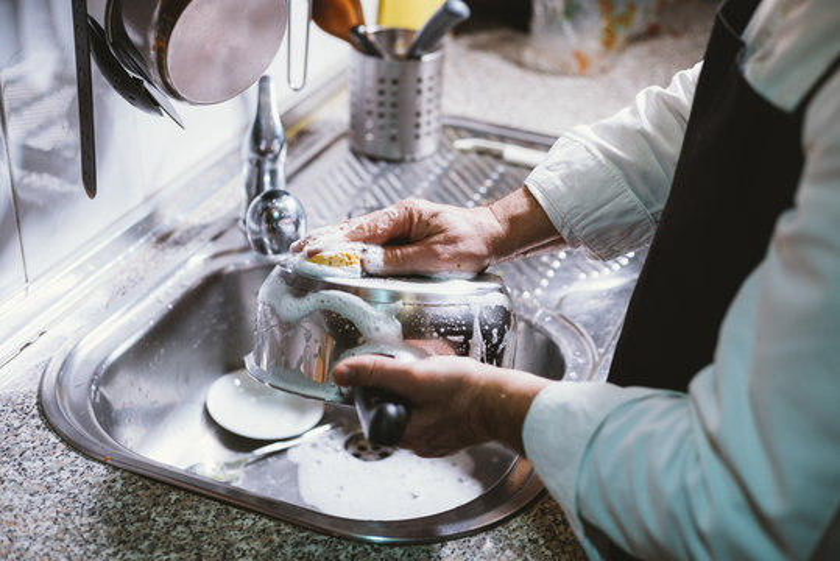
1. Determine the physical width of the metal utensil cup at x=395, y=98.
8.8 cm
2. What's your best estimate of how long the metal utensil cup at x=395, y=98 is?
13.0 cm
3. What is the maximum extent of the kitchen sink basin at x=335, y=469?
47.8 cm
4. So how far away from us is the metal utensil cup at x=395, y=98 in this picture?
124.1 cm
